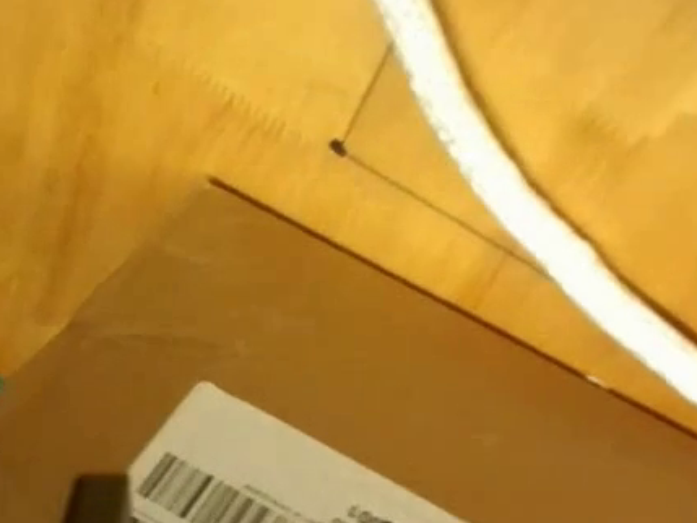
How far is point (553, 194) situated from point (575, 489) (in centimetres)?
8.6

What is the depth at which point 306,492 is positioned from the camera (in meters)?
0.321

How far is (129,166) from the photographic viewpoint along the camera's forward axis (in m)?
0.424

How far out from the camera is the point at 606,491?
1.167 ft

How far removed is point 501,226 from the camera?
0.371 metres

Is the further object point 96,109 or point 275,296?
point 96,109

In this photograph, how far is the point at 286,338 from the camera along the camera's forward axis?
0.364 meters

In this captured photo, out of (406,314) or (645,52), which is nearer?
(645,52)

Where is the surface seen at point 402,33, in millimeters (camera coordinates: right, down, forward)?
(14, -62, 337)

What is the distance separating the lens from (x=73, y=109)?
41.9 centimetres

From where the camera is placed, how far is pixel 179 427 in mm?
326

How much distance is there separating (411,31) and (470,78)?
0.90 inches

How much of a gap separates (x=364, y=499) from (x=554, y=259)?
0.305ft

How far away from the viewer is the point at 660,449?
1.233 feet

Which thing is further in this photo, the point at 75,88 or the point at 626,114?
the point at 75,88

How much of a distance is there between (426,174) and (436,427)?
0.255ft

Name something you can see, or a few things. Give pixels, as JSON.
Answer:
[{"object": "rope", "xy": [564, 254]}]

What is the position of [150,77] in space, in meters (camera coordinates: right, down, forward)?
(-0.066, -0.061, 0.396)
